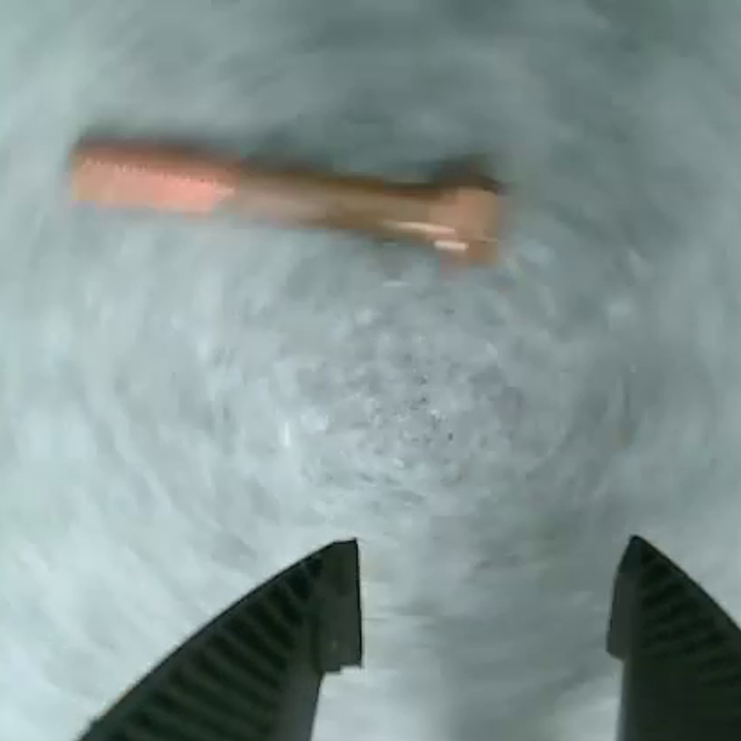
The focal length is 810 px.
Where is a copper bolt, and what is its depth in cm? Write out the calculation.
Location: (453, 219)
Opposite edges: (72, 161), (496, 227)
Size in pixels = sqrt((496 - 72)^2 + (227 - 161)^2) = 429 px
Physical size ≈ 7.7 cm
Depth = focal length * physical size / size in pixels = 810 * 7.7 / 429 = 14.5 cm
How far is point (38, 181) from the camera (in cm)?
14.4
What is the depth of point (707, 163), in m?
0.148
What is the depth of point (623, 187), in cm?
15.0
